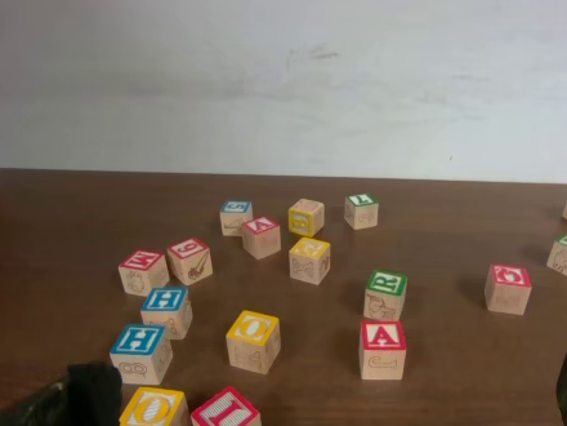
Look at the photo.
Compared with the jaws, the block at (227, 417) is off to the left.
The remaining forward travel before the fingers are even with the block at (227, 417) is 10.0 cm.
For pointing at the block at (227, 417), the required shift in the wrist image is down.
